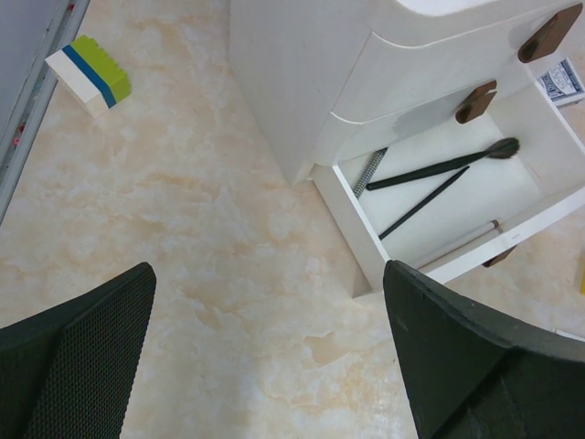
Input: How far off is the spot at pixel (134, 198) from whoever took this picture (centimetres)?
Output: 38
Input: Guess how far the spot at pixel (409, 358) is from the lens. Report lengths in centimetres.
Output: 12
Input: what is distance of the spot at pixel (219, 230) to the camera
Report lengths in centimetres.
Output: 39
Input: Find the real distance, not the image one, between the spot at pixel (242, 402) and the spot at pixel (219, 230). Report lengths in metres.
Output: 0.16
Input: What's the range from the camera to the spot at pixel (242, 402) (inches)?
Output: 14
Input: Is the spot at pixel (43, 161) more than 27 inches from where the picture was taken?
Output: no
